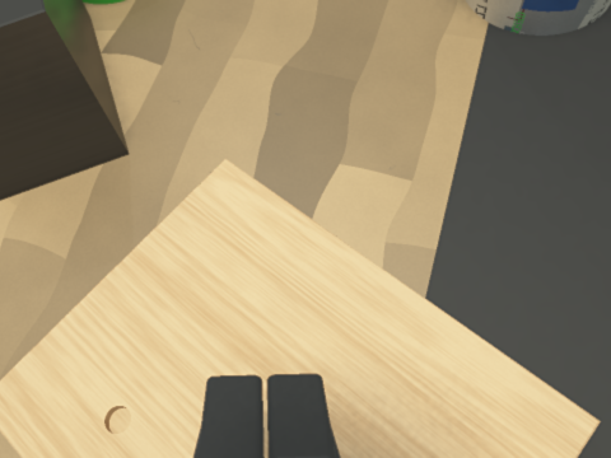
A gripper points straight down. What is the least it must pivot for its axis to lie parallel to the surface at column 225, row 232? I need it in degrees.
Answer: 90 degrees.
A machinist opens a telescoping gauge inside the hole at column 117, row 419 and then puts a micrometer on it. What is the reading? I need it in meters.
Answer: 0.007 meters.
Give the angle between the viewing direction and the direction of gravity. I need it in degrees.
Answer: 28 degrees.
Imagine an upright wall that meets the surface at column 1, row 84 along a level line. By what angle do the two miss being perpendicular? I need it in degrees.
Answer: 90 degrees.
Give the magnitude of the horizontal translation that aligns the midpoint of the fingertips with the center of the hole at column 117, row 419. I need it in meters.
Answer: 0.047 meters.
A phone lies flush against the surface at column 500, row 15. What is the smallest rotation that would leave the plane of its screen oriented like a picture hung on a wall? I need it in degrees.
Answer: 7 degrees.
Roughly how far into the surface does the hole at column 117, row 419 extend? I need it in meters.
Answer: 0.003 meters.
